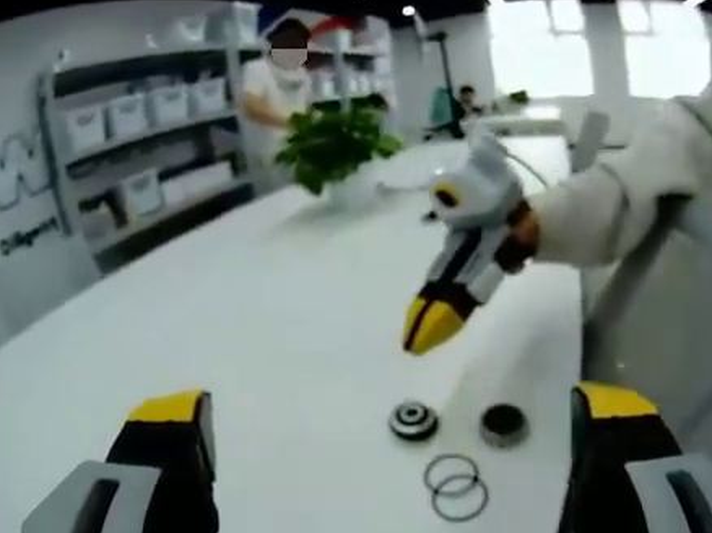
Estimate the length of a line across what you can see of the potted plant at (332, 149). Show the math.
Real size ≈ 28.4 cm
Edges: (302, 186), (366, 108)
Size in pixels = √((366 − 302)² + (186 − 108)²) = 101 px
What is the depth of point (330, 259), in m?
0.690
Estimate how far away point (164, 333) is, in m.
0.495
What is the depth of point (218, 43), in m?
2.217
